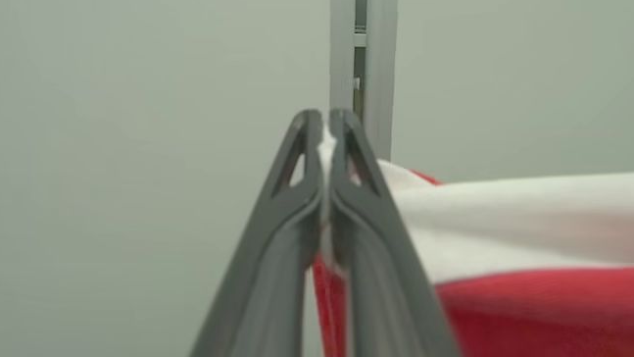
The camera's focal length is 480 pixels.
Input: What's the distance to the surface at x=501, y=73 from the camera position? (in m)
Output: 0.617 meters
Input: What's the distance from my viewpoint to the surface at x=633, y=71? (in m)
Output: 0.649 meters
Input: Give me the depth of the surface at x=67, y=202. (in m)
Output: 0.561 meters
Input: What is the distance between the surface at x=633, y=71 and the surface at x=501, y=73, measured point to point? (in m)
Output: 0.201 meters
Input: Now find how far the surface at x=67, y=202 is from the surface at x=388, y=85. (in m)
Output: 0.409 meters
